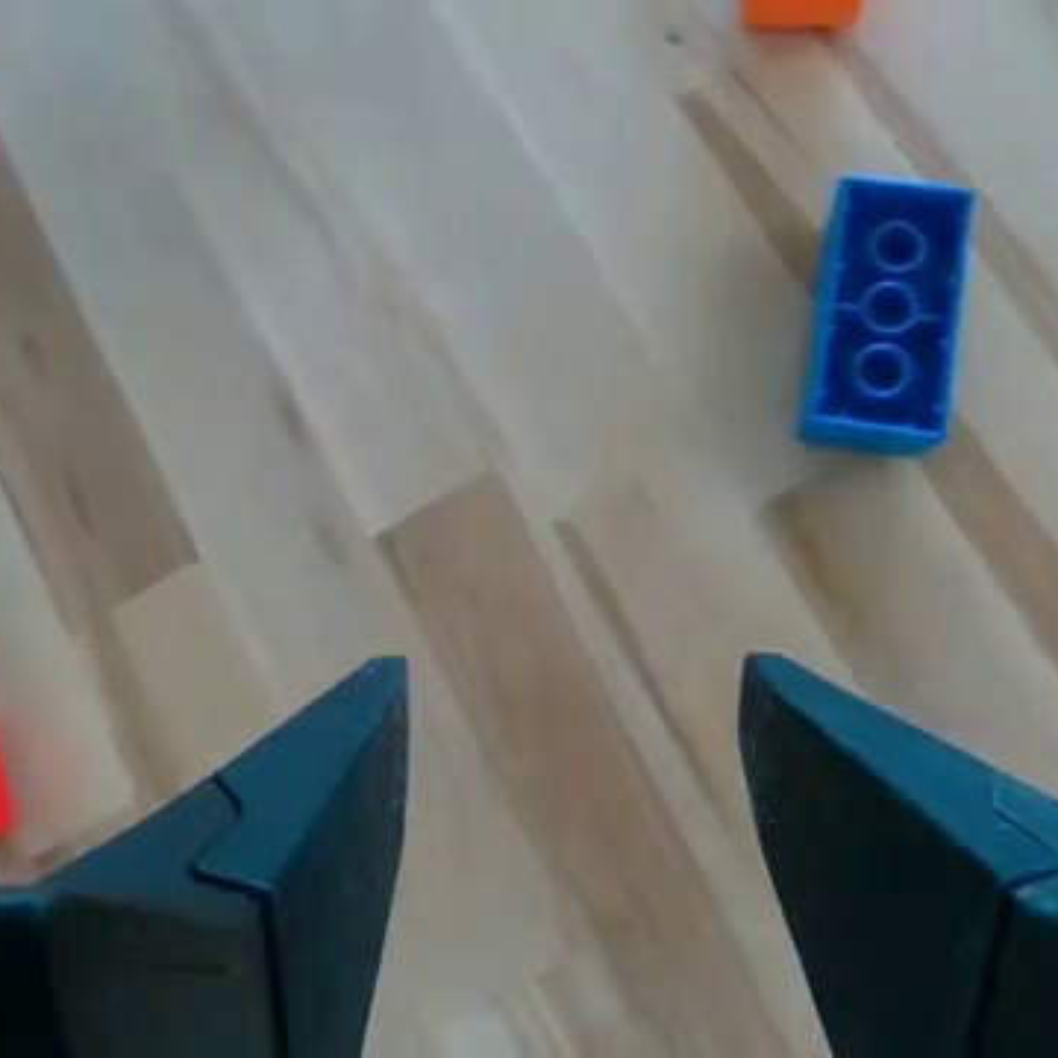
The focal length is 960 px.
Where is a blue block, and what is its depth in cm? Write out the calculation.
Position in the image: (897, 245)
Edge pixels: (871, 450), (906, 182)
Span in pixels = sqrt((906 - 871)^2 + (450 - 182)^2) = 270 px
True span ≈ 6.7 cm
Distance from the camera = focal length * true span / span in pixels = 960 * 6.7 / 270 = 23.8 cm
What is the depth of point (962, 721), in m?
0.23
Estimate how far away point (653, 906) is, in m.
0.24
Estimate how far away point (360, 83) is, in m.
0.28
